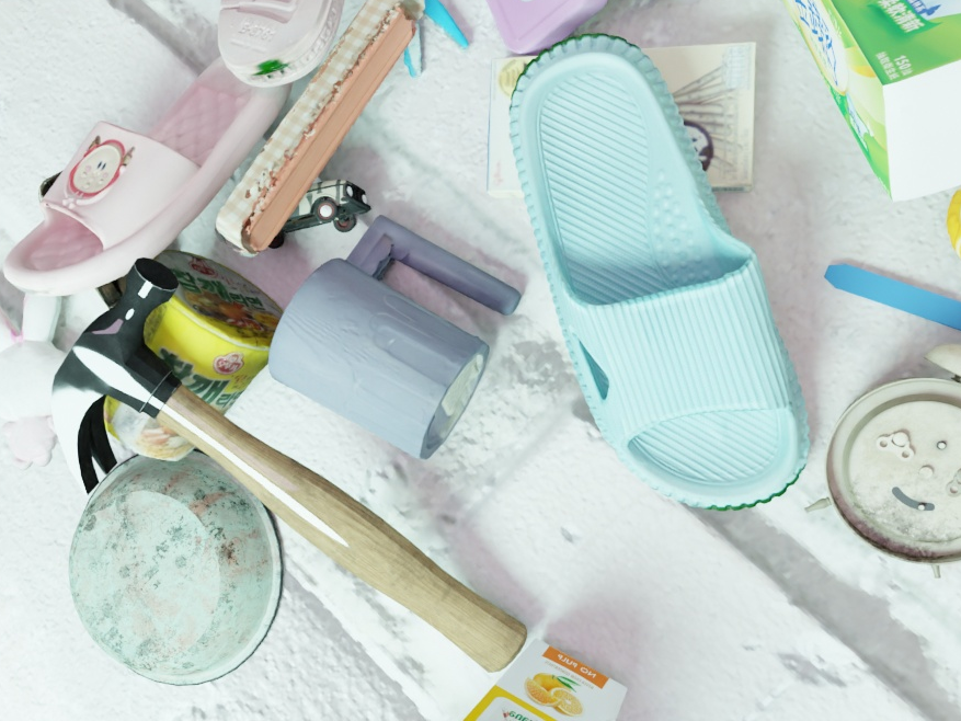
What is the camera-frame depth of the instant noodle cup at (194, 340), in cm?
62.9
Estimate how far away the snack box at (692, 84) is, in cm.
58.1
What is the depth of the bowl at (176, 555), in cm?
65.4
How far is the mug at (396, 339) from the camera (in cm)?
59.7
